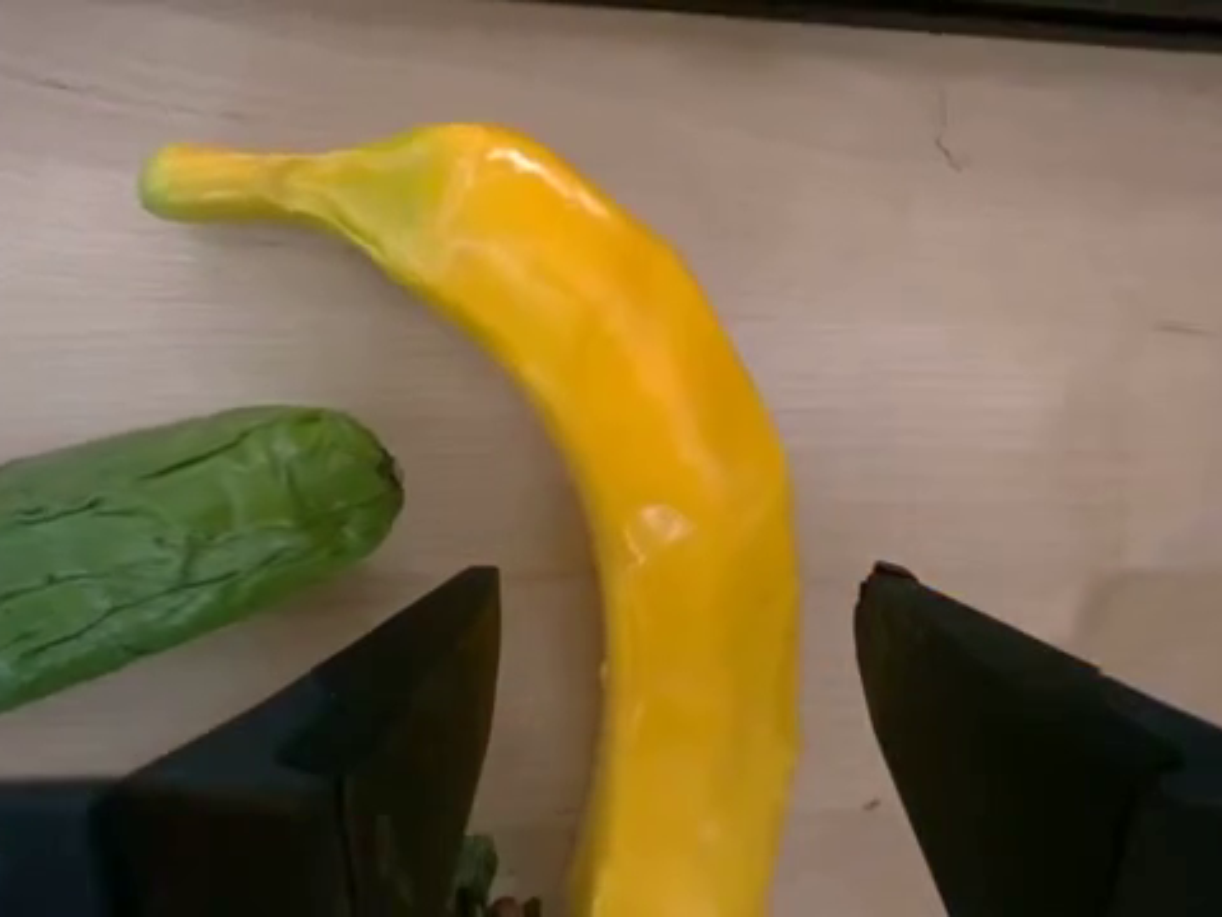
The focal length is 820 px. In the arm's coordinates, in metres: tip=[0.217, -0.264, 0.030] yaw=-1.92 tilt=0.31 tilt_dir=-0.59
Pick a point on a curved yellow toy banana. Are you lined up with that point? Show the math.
Curved yellow toy banana: pixel (630, 485)
Going straight down, the gripper lands at: (690, 594)
Error right in the image ≈ -0.008 m
Error up in the image ≈ 0.014 m
Image right, in the arm's axes = (cos(yaw), sin(yaw)) = (cos(-1.92), sin(-1.92)) = (-0.342, -0.940)
Image up, in the arm's axes = (-sin(yaw), cos(yaw)) = (0.940, -0.342)
Move = error right × image right + error up × image up = -0.008 × (-0.342, -0.940) + 0.014 × (0.940, -0.342) = (0.016, 0.003) m
Goal = tip + move = (0.217, -0.264) + (0.016, 0.003) = (0.233, -0.261) m
Length of the move = √(0.016² + 0.003²) = 0.016 m
Lined up (within 0.02 m)? 0.016 < 0.02, so yes
